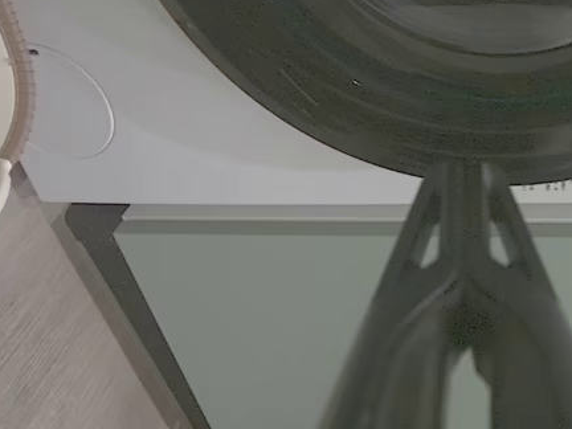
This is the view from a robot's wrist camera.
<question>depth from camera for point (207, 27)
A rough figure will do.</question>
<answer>467 millimeters</answer>
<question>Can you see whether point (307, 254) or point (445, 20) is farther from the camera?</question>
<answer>point (307, 254)</answer>
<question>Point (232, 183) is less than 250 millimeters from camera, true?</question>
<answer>no</answer>
